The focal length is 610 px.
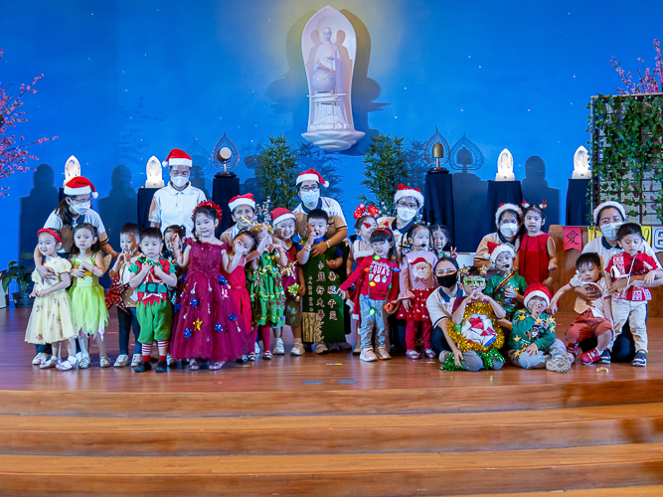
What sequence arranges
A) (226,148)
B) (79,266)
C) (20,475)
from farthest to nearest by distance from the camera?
(226,148)
(79,266)
(20,475)

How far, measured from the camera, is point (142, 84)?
8635 mm

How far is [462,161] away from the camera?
8.53 meters

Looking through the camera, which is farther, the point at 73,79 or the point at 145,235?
the point at 73,79

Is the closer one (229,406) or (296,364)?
(229,406)

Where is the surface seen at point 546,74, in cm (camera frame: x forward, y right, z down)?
(839, 298, -242)

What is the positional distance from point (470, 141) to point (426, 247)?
448 centimetres

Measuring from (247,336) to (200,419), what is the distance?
0.93 m

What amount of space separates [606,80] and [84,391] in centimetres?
765

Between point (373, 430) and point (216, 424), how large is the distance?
2.79 ft

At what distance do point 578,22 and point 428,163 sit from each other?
2.79 metres

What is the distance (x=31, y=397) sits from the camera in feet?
11.7

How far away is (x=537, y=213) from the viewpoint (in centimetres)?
467

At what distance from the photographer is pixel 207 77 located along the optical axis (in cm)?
863

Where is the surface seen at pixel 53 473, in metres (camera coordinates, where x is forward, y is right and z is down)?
(2.95, -1.34, 1.09)

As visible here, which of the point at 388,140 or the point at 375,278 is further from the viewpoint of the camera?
the point at 388,140

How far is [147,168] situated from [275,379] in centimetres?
515

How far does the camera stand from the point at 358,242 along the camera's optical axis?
4.56 meters

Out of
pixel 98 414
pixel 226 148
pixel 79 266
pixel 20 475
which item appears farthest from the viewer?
pixel 226 148

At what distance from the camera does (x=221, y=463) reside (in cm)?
303

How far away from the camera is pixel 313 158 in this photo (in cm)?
857

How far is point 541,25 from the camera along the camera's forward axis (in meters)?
8.36

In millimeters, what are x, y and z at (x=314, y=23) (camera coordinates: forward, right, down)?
(8379, -232, -3102)
